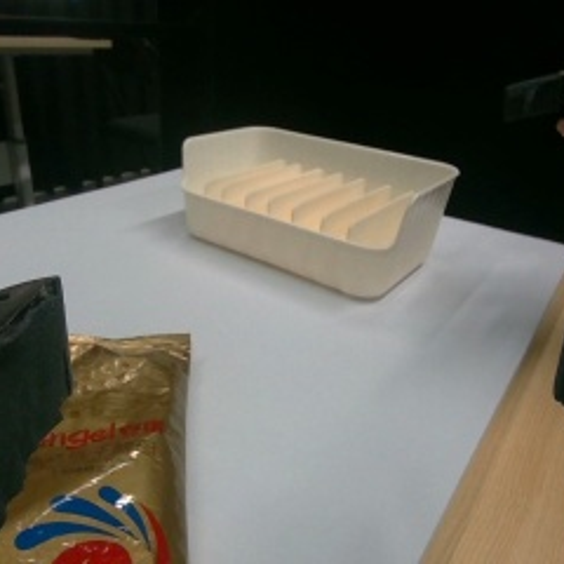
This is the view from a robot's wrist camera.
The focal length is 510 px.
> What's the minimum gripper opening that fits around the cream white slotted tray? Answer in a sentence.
I'd say 24.0 cm.
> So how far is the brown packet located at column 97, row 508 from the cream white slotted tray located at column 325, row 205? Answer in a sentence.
My estimate is 32.5 cm.
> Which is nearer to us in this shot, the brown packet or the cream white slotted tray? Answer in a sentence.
The brown packet is nearer the lens.
